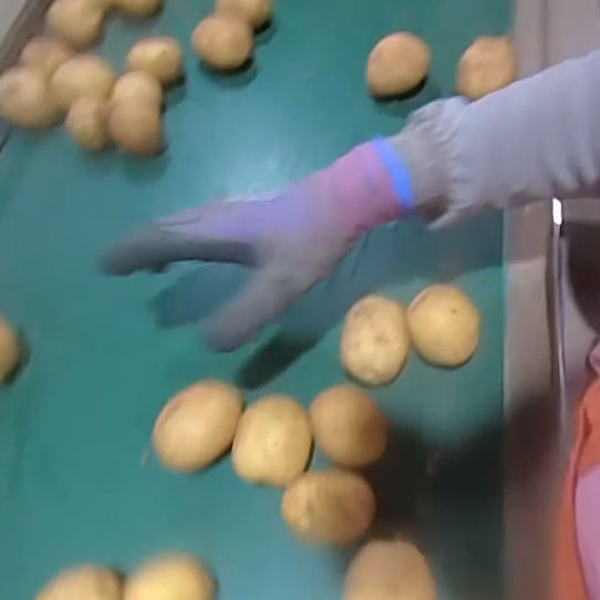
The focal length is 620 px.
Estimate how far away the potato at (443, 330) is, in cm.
43.2
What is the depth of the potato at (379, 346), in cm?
43.8
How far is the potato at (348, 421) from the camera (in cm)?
40.4
